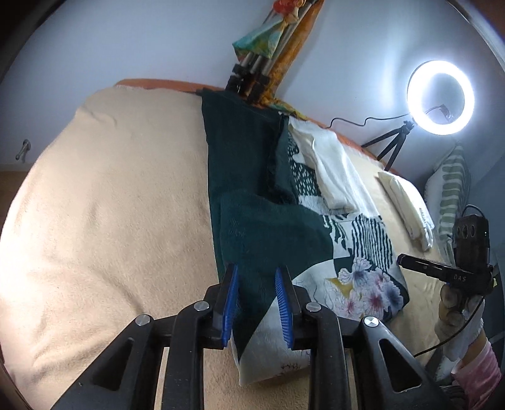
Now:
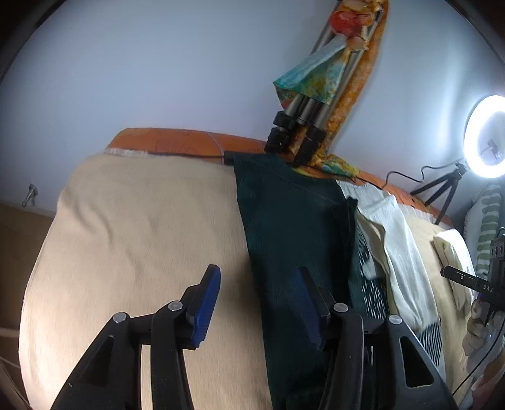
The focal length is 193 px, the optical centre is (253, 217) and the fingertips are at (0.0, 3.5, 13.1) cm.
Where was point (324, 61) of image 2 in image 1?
[266, 30]
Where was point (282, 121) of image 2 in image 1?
[238, 70]
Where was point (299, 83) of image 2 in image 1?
[249, 44]
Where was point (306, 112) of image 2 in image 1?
[256, 65]
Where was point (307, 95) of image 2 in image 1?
[255, 52]
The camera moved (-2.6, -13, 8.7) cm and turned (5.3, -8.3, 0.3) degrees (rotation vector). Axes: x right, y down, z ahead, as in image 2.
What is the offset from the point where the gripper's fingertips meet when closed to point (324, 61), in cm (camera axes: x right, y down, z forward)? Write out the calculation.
In image 1: (266, 30)
Lens distortion: too large to triangulate
Estimated depth ≈ 15.5 cm
Right of the camera ≈ 8.1 cm
Down from the camera ≈ -17.9 cm
Offset = (right, down, depth) − fingertips = (8.1, -17.9, 15.5) − (0.0, 3.5, 13.1) = (8.1, -21.4, 2.4) cm
Is that point where the fingertips would close? no
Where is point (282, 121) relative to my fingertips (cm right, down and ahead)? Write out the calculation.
In image 1: (238, 70)
Lens distortion: too large to triangulate
Estimated depth ≈ 24.0 cm
Right of the camera ≈ 4.0 cm
Down from the camera ≈ -13.1 cm
Offset = (right, down, depth) − fingertips = (4.0, -13.1, 24.0) − (0.0, 3.5, 13.1) = (4.0, -16.6, 10.9) cm
Is that point where the fingertips would close? no
